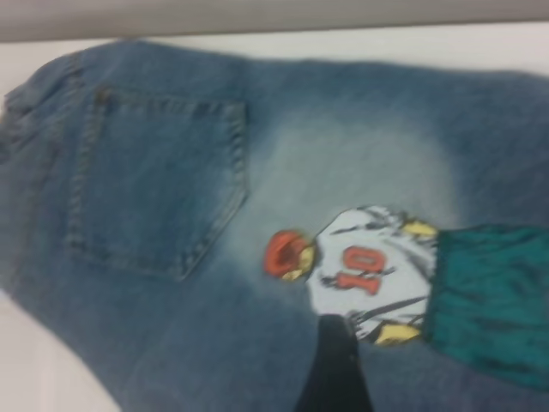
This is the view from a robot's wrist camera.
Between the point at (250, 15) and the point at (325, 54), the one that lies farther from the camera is the point at (250, 15).
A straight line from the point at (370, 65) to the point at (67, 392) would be two hundred ninety-three millimetres long.
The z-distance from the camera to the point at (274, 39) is three hundred eighty-five millimetres.
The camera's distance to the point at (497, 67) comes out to two hundred ninety-one millimetres.
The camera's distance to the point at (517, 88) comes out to two hundred eighty-four millimetres.
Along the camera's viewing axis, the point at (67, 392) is three hundred fifty-three millimetres out.
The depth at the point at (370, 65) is three hundred thirty-one millimetres.
